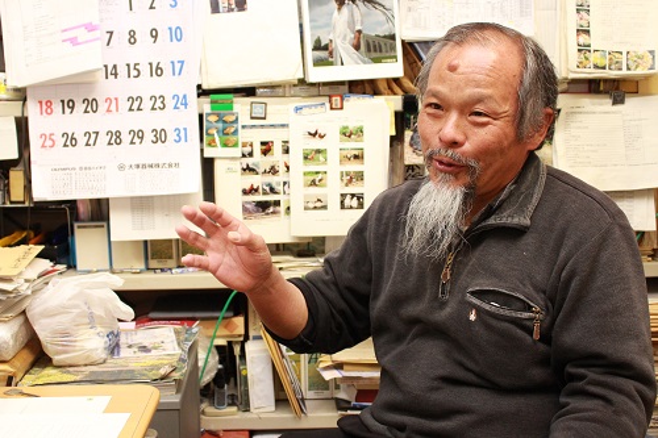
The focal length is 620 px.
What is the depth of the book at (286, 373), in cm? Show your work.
Opposite edges: (263, 328), (301, 416)
True size ≈ 29.7 cm
Size in the image = sqrt((301 - 263)^2 + (416 - 328)^2) = 96 px
Depth = focal length * true size / size in the image = 620 * 29.7 / 96 = 191.8 cm
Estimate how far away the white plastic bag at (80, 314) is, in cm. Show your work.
Opposite edges: (25, 313), (134, 313)
True size ≈ 26.5 cm
Size in the image = 134 - 25 = 109 px
Depth = focal length * true size / size in the image = 620 * 26.5 / 109 = 150.7 cm
